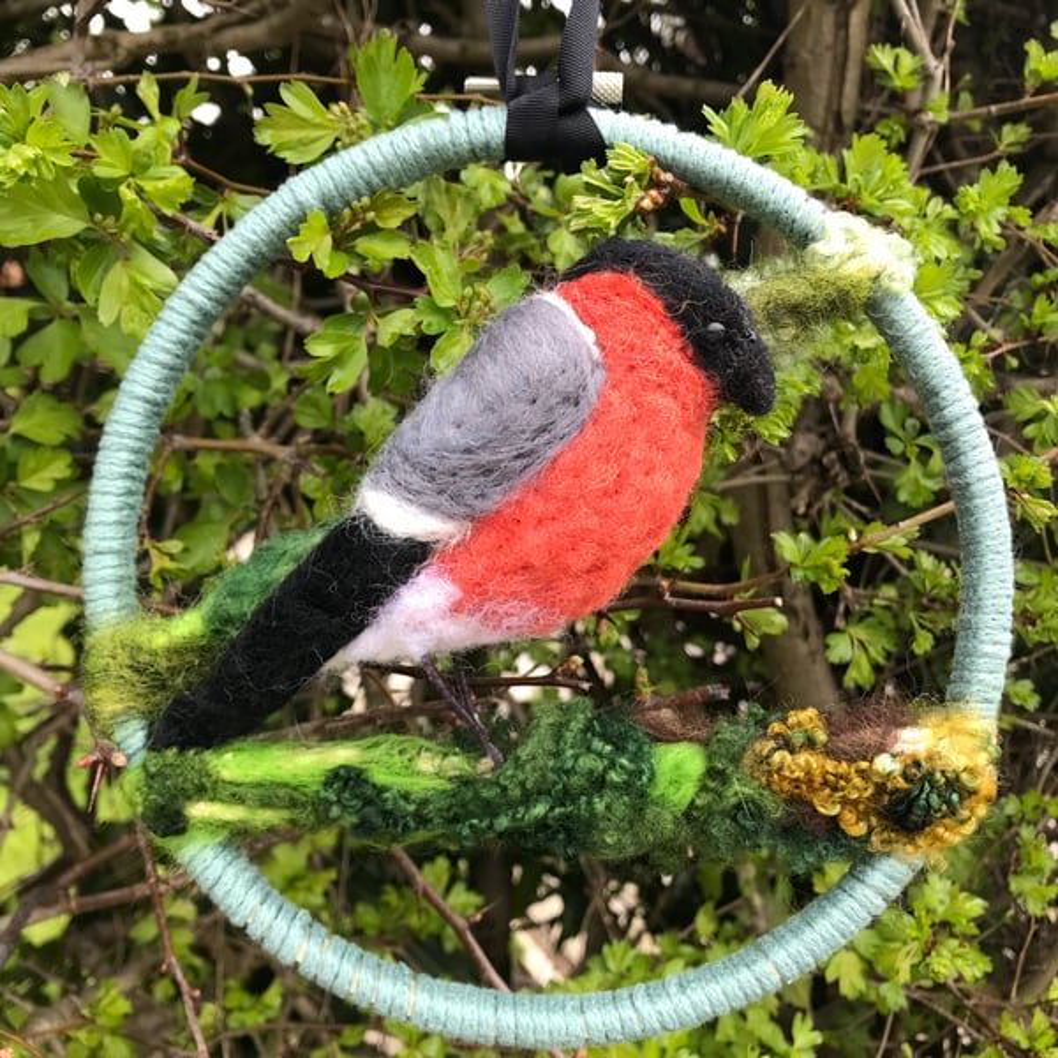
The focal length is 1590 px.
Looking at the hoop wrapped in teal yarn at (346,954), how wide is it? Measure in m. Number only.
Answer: 0.200
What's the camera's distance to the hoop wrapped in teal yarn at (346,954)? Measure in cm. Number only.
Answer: 34.2
